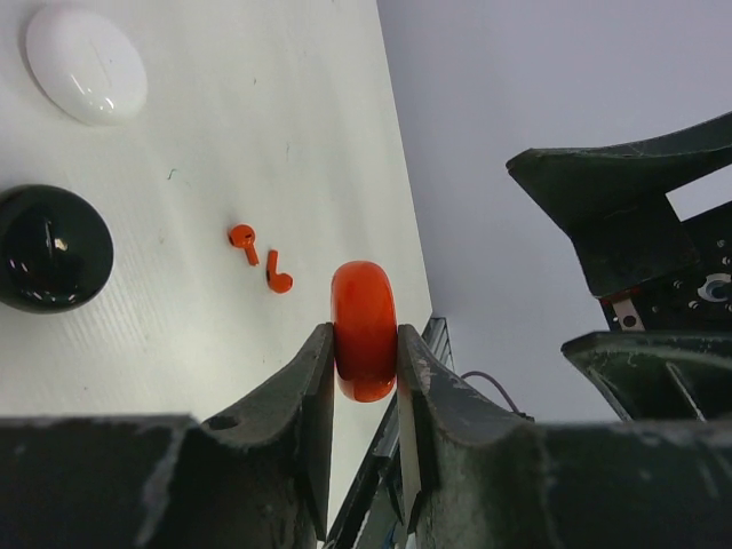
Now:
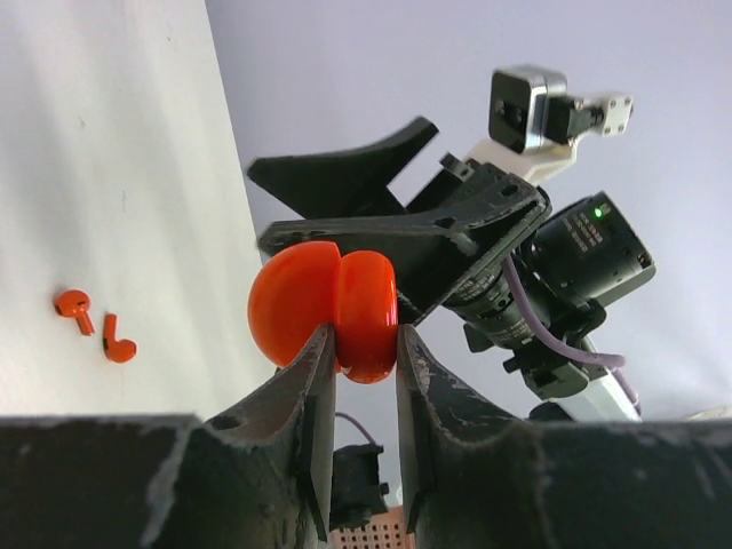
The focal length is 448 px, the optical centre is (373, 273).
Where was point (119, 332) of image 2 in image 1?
[279, 266]
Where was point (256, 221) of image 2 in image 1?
[412, 178]
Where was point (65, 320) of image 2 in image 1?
[236, 250]
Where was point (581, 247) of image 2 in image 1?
moved
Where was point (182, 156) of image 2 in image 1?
[343, 111]
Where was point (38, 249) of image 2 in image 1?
[216, 189]
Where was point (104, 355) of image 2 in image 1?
[267, 285]
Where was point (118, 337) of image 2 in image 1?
[278, 271]
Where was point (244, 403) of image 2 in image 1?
on the gripper
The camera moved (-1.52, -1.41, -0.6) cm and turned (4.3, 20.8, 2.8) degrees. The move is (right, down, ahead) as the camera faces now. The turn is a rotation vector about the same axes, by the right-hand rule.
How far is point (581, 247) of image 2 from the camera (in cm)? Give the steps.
In image 1: it moved, so can't triangulate
Estimated depth: about 26.9 cm
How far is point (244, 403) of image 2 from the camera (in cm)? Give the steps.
In image 1: it moves with the camera, so can't triangulate
Estimated depth: about 8.5 cm
